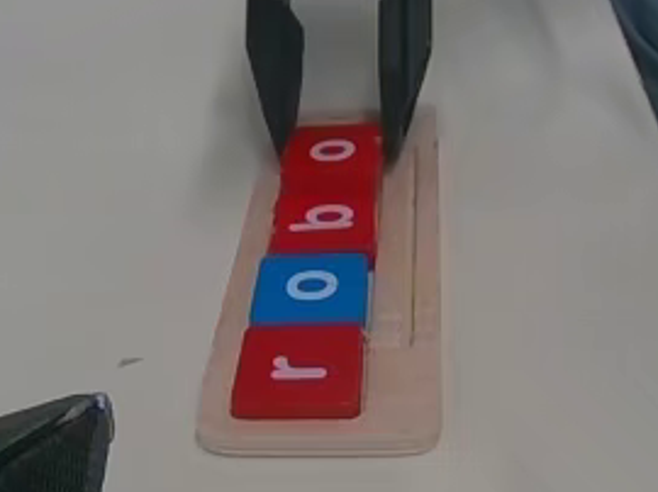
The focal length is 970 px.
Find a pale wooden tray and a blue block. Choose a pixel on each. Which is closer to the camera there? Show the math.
Pale wooden tray: at (403, 410), depth ≈ 23.3 cm
Blue block: at (300, 288), depth ≈ 26.2 cm
Compare the depths: 23.3 < 26.2
Closer: pale wooden tray
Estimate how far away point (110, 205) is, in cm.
31.5
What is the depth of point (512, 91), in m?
0.358
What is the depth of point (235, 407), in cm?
23.4
